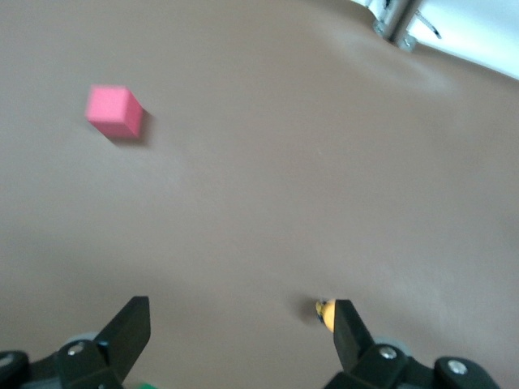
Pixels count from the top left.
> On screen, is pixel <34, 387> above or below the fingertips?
below
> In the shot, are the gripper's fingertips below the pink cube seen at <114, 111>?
yes
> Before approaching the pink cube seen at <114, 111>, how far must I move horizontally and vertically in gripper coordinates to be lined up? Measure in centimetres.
22.2 centimetres left / 16.9 centimetres up
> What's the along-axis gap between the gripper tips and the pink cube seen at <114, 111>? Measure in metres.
approx. 0.342 metres
